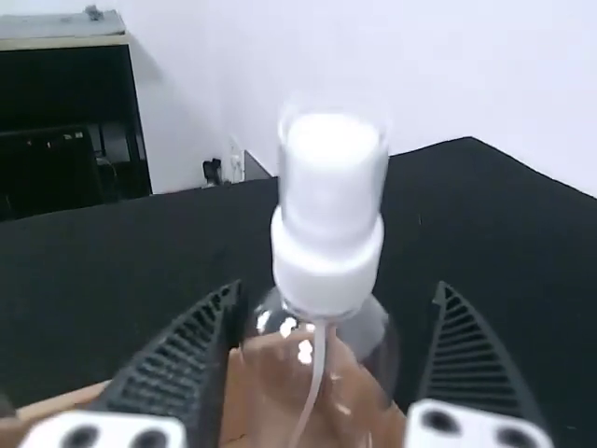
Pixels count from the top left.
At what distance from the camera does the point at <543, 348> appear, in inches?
8 inches
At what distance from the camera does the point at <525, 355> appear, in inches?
8 inches
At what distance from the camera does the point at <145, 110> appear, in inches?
69 inches
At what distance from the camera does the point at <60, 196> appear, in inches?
65 inches
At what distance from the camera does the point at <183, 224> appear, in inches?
11 inches
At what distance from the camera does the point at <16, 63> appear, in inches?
59 inches
